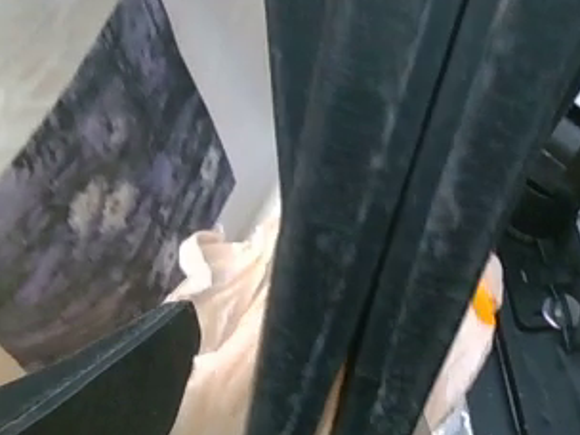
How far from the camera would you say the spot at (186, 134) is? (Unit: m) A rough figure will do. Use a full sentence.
Seen from the camera, the spot at (186, 134) lies at a depth of 0.41m.
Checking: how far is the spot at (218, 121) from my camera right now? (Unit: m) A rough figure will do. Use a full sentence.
The photo places the spot at (218, 121) at a depth of 0.44m.
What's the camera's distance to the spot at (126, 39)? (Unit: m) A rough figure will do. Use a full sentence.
The spot at (126, 39) appears at a camera distance of 0.34m.
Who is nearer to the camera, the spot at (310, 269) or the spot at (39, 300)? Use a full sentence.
The spot at (310, 269) and the spot at (39, 300) differ in depth, and the closer of them is the spot at (310, 269).
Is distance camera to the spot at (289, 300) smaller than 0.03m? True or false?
false
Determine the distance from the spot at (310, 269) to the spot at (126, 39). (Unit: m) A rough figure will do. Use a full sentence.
The vector from the spot at (310, 269) to the spot at (126, 39) has a length of 0.29m.
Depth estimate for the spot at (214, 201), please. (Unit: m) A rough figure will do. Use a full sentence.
Seen from the camera, the spot at (214, 201) lies at a depth of 0.45m.
